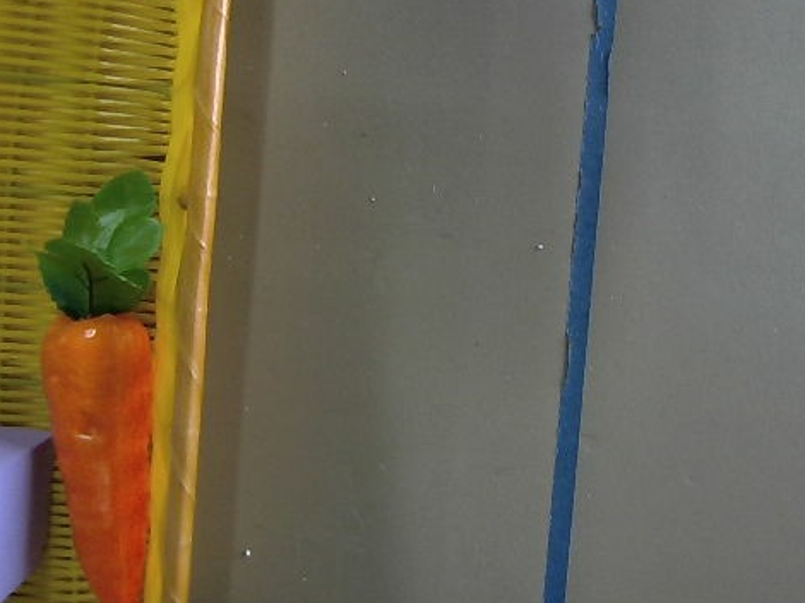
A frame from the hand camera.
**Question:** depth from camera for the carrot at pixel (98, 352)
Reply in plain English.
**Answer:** Relative to the camera, the carrot at pixel (98, 352) sits at a depth of 12.3 in.

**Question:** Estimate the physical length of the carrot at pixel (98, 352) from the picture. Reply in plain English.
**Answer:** End to end, the carrot at pixel (98, 352) spans about 6.3 in.

